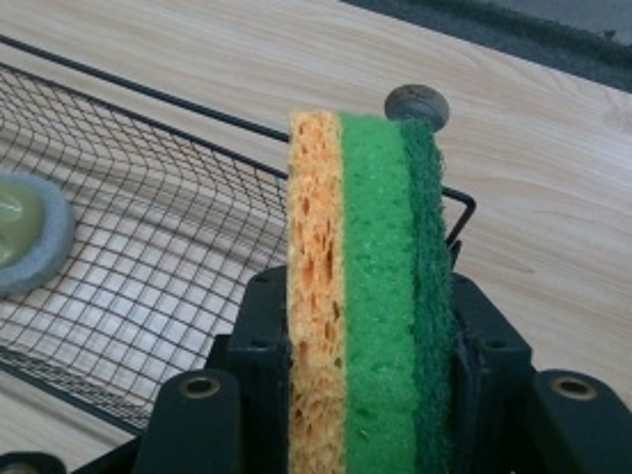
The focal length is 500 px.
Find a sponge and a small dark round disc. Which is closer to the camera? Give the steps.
Sponge: at (367, 319), depth ≈ 7.8 cm
Small dark round disc: at (417, 106), depth ≈ 38.0 cm
Comparison: 7.8 < 38.0
Closer to the camera: sponge
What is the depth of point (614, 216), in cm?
34.1
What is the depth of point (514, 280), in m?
0.321
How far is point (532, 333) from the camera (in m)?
0.308
